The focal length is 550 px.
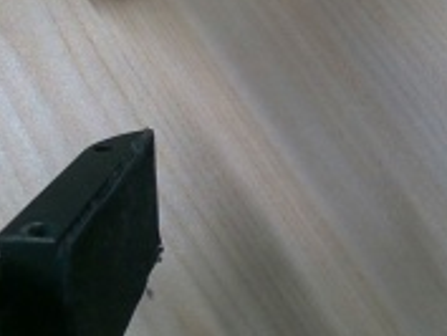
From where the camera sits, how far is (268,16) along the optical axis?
140mm

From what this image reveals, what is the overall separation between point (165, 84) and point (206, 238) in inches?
1.56

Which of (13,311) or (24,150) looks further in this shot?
(24,150)

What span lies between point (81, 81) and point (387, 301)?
0.091 metres

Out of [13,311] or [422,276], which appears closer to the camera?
[13,311]

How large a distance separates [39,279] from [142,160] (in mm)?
29

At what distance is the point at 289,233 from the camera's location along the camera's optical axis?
0.130 metres

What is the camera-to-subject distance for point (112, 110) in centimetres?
14.0

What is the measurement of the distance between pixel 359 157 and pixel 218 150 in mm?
35

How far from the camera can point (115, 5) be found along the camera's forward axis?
145mm

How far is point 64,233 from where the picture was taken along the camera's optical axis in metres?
0.068

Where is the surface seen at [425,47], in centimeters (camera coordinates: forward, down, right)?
(13.4, -3.1, 5.2)

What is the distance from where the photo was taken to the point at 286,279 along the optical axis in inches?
5.06

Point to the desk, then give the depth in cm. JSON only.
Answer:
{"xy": [362, 74], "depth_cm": 13.5}

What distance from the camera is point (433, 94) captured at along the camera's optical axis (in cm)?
13.2

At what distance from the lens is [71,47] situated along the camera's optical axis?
144 mm

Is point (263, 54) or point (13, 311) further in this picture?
point (263, 54)

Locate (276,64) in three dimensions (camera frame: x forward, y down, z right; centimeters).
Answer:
(13.8, -2.6, 1.4)
